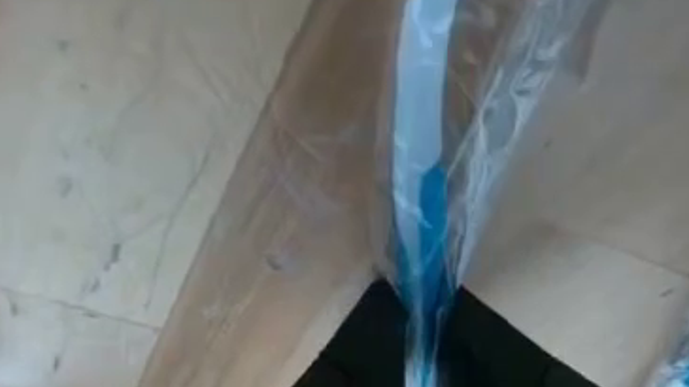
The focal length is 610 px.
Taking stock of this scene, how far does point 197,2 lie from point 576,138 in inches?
2.22

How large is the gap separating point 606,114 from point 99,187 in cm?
7.8

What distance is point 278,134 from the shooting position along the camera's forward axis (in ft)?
0.30

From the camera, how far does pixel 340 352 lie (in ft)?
0.25

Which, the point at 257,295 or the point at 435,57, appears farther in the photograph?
the point at 257,295

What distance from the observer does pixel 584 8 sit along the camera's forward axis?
0.251 ft

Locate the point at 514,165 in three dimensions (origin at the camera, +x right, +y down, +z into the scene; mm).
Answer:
(26, -4, 93)

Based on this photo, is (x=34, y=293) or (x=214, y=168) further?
(x=34, y=293)

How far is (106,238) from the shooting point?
4.20 inches

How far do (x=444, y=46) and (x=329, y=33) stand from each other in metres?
0.01

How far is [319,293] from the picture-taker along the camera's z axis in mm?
115

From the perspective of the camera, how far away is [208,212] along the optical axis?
0.334ft

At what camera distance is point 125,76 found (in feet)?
0.28

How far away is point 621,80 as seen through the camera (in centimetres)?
8.3

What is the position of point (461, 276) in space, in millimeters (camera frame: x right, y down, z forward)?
(21, 15, 109)

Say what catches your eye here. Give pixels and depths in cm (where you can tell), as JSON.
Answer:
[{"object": "wrapped blue toothbrush", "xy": [416, 289], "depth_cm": 10.0}, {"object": "clear wrapper", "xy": [418, 76]}]

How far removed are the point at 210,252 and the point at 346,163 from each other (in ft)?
0.10

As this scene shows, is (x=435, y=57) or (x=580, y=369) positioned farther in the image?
(x=580, y=369)
